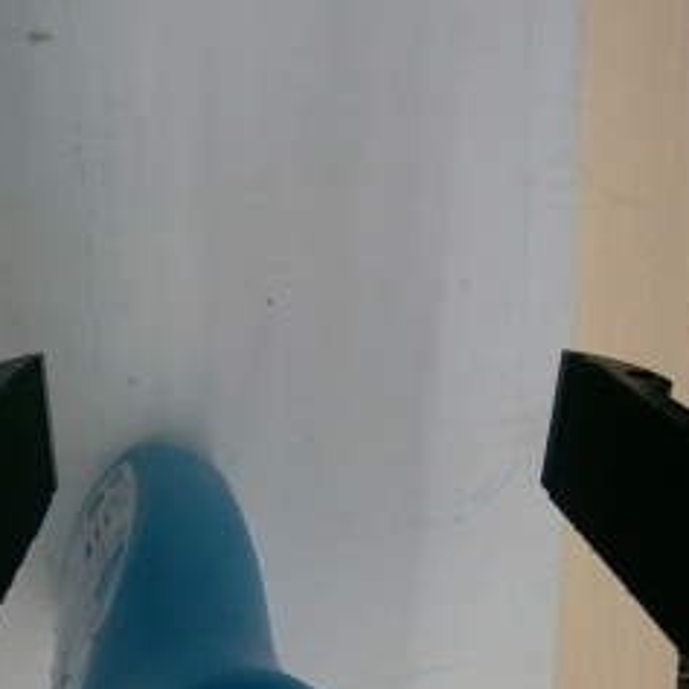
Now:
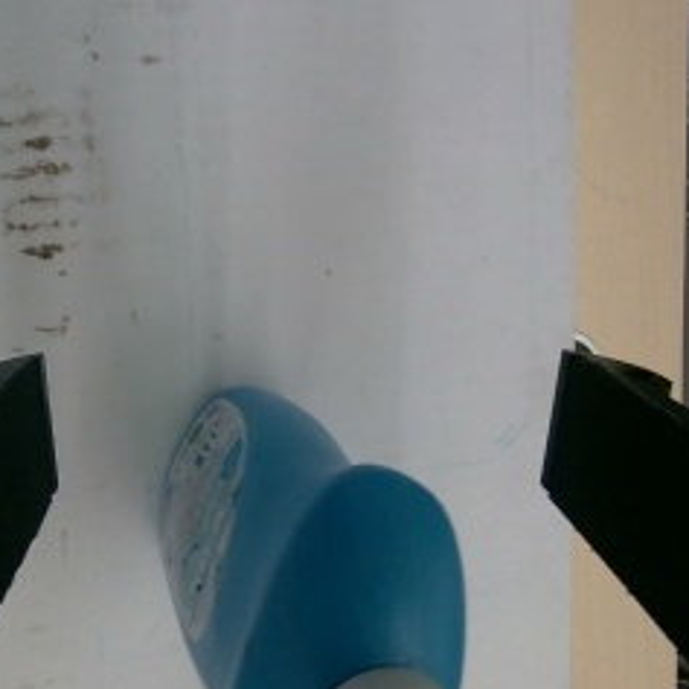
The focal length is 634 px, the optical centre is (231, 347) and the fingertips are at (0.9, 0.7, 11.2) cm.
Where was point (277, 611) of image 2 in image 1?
out of view
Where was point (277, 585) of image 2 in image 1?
out of view
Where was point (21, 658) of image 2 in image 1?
out of view
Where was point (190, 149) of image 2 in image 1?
[92, 151]
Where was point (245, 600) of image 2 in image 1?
out of view
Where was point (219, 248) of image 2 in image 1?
[131, 274]
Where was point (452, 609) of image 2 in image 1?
out of view
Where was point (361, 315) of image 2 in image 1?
[309, 353]
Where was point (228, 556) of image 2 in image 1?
out of view
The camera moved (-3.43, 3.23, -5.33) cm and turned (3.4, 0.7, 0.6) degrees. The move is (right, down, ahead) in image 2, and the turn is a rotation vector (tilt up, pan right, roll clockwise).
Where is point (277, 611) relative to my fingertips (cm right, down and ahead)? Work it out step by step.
In image 1: out of view, so can't triangulate
Depth by eye: about 13.8 cm
Right of the camera = (x - centre x) * depth / focal length = (277 - 231) * 13.8 / 634 = 1.0 cm
Down from the camera = (y - centre y) * depth / focal length = (611 - 347) * 13.8 / 634 = 5.7 cm
Offset = (right, down, depth) - fingertips = (1.0, 5.7, 13.8) - (0.9, 0.7, 11.2) = (0.1, 5.0, 2.6) cm
Is that point where the fingertips would close? no
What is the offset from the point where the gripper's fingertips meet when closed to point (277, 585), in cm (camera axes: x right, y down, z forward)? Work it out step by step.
In image 1: out of view, so can't triangulate
Depth by eye: about 14.3 cm
Right of the camera = (x - centre x) * depth / focal length = (277 - 231) * 14.3 / 634 = 1.0 cm
Down from the camera = (y - centre y) * depth / focal length = (585 - 347) * 14.3 / 634 = 5.4 cm
Offset = (right, down, depth) - fingertips = (1.0, 5.4, 14.3) - (0.9, 0.7, 11.2) = (0.1, 4.7, 3.1) cm
Is that point where the fingertips would close? no
